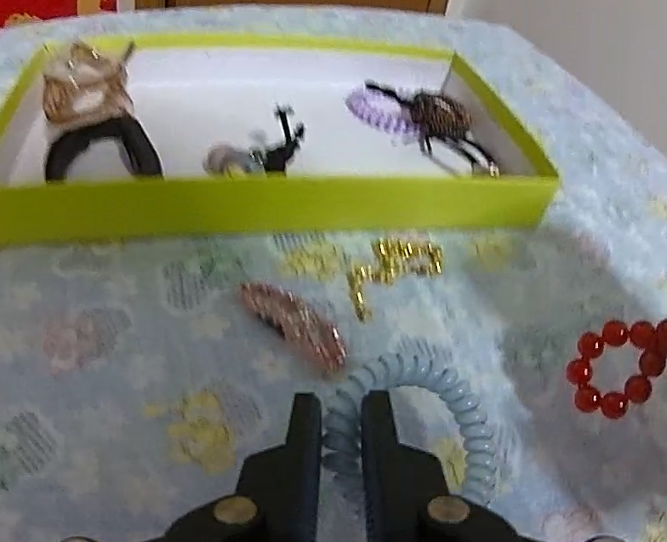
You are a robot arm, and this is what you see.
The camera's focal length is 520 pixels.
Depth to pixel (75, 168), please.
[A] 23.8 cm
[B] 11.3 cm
A
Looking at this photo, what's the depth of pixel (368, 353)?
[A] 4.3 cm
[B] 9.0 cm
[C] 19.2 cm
C
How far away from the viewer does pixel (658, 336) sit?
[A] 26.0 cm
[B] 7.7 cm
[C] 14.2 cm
C
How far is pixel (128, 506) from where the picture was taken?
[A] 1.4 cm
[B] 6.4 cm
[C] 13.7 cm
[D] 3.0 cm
C
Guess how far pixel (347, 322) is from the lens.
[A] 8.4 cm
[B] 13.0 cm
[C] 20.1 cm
C
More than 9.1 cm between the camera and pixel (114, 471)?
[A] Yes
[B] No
A
